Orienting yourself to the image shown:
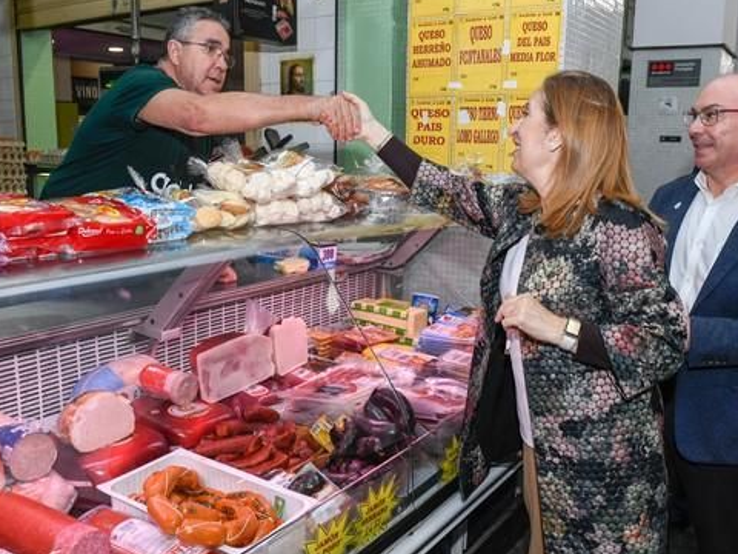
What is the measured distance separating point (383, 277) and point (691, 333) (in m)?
1.61

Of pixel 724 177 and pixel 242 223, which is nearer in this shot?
pixel 242 223

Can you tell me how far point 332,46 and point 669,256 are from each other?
219cm

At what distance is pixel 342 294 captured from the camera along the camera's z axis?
3232 millimetres

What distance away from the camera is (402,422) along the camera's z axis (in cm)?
233

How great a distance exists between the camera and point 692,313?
7.87 feet

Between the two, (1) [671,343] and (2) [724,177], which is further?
(2) [724,177]

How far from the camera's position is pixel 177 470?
1845 millimetres

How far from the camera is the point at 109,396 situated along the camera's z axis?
76.4 inches

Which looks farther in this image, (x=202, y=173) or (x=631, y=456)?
(x=202, y=173)

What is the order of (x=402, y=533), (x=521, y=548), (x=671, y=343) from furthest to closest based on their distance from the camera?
(x=521, y=548) → (x=402, y=533) → (x=671, y=343)

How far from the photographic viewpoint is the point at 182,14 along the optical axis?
2.57 meters

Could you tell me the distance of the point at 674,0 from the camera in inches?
204

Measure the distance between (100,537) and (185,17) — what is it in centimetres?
174

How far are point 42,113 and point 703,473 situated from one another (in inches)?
308

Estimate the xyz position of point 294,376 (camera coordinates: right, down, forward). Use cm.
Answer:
(-26, 34, 257)

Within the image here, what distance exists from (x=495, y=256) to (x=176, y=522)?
1085 mm

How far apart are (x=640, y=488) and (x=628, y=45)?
4463mm

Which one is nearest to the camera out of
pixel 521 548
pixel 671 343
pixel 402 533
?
pixel 671 343

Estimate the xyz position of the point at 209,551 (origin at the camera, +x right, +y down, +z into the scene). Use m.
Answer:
(-0.35, 0.61, 1.64)

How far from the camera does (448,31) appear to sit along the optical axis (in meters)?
3.70

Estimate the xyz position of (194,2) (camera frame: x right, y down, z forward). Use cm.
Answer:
(-150, -236, 651)

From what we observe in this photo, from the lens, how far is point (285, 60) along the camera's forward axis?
4.16m
